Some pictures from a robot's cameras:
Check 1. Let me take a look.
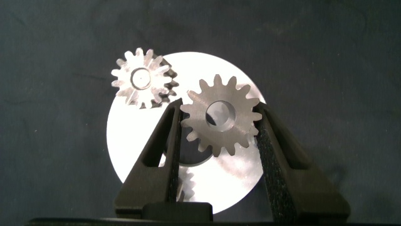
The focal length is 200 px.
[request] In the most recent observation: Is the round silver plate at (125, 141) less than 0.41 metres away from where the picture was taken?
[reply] yes
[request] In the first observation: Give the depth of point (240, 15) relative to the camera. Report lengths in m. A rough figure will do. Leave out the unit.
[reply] 0.17
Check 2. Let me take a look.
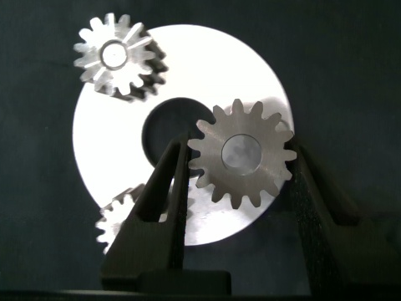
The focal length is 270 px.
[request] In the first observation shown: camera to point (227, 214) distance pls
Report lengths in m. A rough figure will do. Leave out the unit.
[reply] 0.18
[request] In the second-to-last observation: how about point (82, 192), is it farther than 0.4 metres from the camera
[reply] no
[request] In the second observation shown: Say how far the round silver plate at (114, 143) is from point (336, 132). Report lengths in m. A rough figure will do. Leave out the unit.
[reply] 0.14
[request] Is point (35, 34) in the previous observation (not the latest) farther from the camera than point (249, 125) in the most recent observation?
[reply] yes
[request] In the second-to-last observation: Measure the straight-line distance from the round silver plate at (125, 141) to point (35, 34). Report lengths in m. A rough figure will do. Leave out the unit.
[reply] 0.12
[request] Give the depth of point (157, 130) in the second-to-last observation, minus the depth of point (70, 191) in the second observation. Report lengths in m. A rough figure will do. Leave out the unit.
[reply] -0.09
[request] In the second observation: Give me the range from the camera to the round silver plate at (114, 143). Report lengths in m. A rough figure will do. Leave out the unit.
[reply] 0.17
